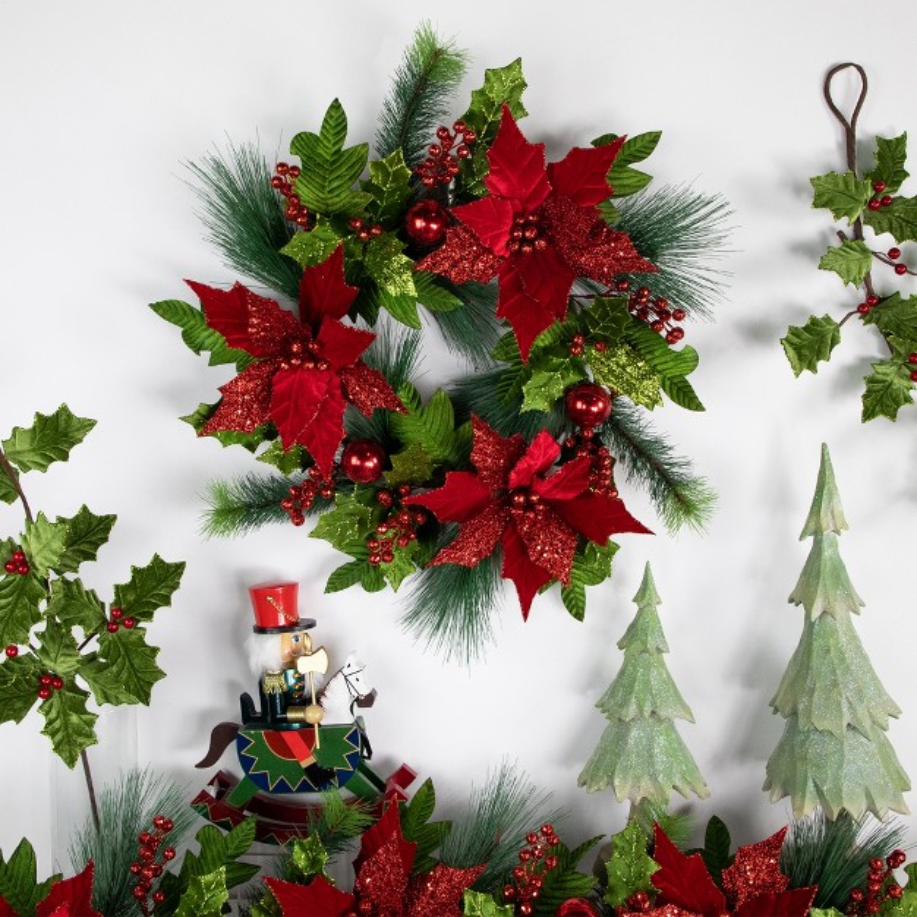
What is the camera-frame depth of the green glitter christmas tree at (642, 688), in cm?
101.0
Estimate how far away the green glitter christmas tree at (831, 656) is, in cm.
99.6
